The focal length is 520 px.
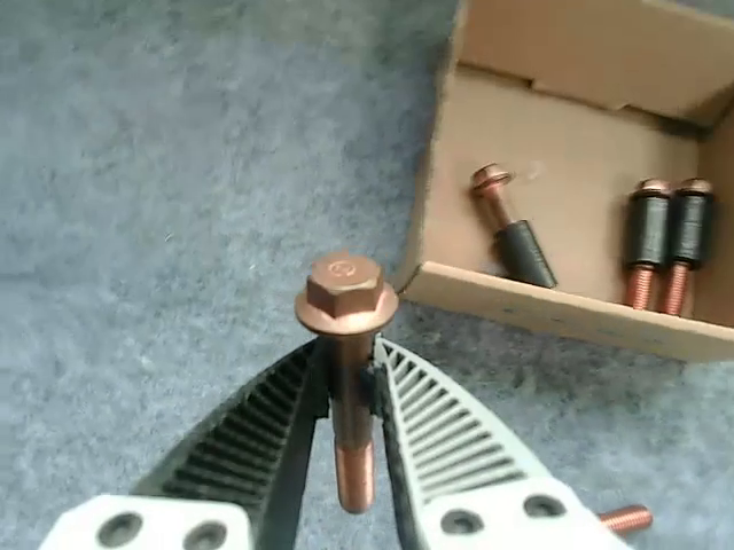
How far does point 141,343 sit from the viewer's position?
225 mm

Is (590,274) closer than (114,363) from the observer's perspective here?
No

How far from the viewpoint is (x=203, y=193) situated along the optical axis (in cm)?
24.5

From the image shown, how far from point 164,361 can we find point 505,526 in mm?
185

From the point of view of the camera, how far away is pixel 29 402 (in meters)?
0.213

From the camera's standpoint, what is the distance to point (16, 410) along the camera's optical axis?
212mm

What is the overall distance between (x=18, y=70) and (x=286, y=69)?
0.128 meters

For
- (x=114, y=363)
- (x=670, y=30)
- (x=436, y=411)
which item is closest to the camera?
(x=436, y=411)

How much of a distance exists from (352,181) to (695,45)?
0.176m

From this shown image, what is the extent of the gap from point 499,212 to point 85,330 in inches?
7.57

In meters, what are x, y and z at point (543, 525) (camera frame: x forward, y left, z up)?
(0.072, -0.025, -0.035)

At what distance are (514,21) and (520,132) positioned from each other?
53mm

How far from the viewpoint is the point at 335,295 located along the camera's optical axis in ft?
0.334

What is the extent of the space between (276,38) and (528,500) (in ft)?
0.849

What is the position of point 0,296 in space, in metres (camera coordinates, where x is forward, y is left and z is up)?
(0.223, 0.157, -0.009)

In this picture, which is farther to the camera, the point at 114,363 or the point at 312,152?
the point at 312,152

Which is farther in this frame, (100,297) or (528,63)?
(528,63)

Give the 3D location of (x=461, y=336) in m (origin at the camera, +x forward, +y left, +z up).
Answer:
(0.242, -0.045, -0.029)

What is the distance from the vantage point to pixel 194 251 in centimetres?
23.8

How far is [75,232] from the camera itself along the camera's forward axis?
0.767 feet

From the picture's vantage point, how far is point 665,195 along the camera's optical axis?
25.1cm

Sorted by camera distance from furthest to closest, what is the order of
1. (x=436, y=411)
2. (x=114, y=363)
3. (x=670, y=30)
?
(x=670, y=30) → (x=114, y=363) → (x=436, y=411)

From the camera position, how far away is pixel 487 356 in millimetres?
241
